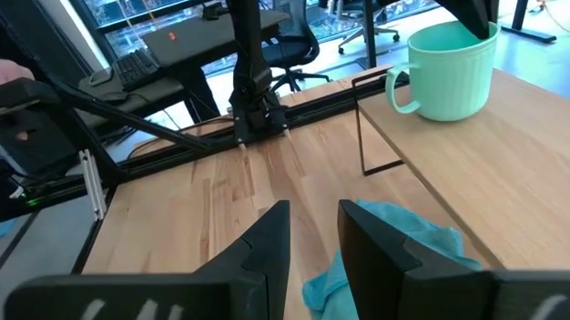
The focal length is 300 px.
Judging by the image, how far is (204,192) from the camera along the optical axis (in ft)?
1.976

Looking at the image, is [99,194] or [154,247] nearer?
[154,247]

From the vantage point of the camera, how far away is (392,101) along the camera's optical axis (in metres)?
0.340

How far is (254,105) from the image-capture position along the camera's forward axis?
0.651 m

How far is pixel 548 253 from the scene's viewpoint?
0.206 m

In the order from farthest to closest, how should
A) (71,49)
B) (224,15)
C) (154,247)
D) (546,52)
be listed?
(71,49), (546,52), (224,15), (154,247)

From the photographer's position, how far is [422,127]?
0.347m

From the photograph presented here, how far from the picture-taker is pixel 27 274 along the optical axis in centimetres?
177.2

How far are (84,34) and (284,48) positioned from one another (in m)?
2.137

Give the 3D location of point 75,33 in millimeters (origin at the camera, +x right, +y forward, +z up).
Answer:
(-2145, 3031, 1297)

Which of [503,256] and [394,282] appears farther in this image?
[503,256]

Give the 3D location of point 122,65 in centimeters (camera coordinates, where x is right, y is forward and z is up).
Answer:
(-69.1, 126.0, 40.0)

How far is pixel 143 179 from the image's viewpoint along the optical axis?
0.695 metres

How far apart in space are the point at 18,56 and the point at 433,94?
651 millimetres

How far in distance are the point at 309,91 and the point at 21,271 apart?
212.5cm

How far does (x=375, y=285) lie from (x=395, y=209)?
392 millimetres

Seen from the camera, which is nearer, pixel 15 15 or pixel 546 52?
pixel 546 52

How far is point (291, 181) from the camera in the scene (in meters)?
0.561

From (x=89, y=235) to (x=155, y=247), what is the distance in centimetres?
17.5

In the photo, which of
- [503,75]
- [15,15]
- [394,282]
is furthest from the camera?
[15,15]

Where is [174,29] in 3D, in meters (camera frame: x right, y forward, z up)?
(-0.485, 1.299, 0.572)

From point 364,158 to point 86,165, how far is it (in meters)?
0.584

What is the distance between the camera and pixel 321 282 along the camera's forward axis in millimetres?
368
